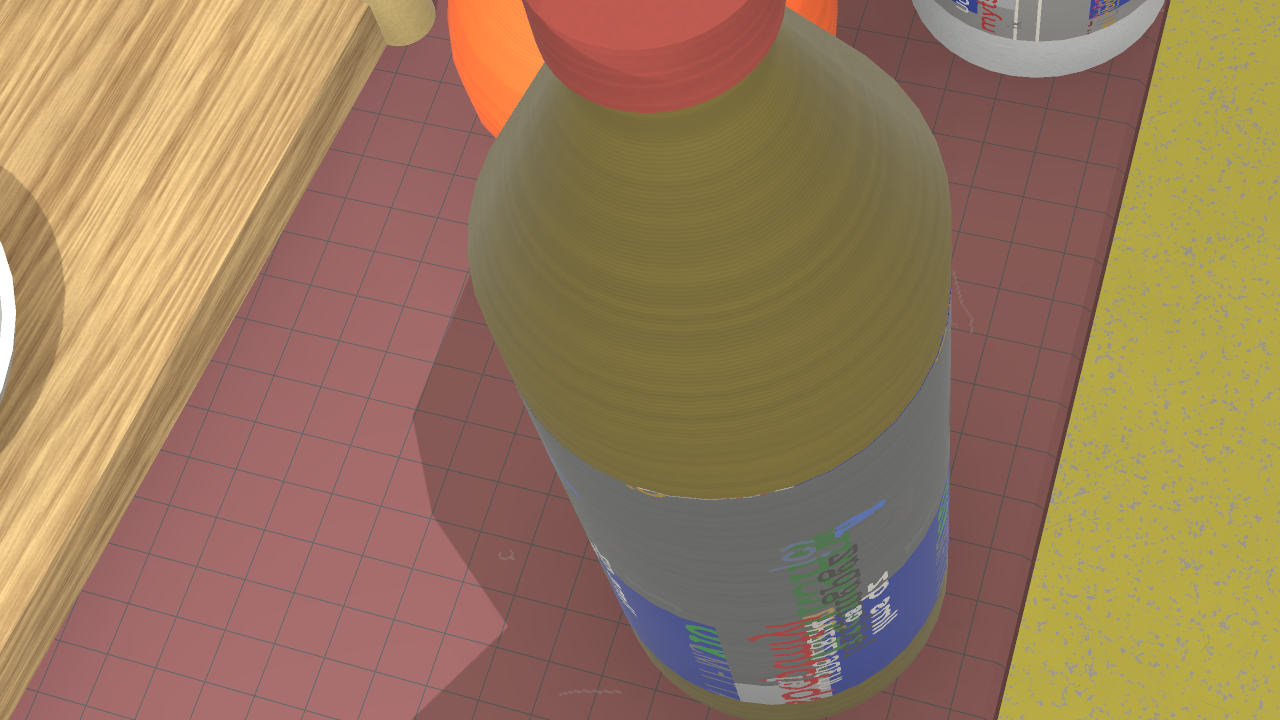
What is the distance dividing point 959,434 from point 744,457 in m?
0.160

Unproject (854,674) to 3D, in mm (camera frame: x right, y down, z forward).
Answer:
(41, 60, 382)

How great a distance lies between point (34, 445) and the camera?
43.3 cm

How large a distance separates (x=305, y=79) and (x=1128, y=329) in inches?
31.90

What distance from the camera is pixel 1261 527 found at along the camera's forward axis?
1124 millimetres

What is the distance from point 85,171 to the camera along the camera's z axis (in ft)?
1.513

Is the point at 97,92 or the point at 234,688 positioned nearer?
the point at 234,688

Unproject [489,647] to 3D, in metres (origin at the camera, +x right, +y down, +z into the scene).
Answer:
(-0.031, 0.060, 0.418)

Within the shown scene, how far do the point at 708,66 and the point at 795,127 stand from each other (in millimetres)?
26

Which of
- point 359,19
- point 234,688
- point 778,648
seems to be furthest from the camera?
point 359,19

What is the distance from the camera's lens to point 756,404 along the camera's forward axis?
10.36 inches

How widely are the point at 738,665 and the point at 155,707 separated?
0.440ft

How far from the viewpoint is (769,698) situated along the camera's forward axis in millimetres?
386

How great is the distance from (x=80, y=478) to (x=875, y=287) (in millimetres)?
227

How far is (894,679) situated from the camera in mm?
403

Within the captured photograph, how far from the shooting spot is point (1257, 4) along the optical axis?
4.146 ft

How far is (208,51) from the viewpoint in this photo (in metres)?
0.471

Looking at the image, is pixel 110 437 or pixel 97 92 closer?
pixel 110 437

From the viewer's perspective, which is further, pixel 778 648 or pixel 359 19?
pixel 359 19

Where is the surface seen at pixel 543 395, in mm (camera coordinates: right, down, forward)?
(-13, 5, 275)

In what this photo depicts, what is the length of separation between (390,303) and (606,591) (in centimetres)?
8.7

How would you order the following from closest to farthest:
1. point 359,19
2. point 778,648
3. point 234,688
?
1. point 778,648
2. point 234,688
3. point 359,19

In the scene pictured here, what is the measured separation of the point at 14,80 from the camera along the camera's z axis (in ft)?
1.557
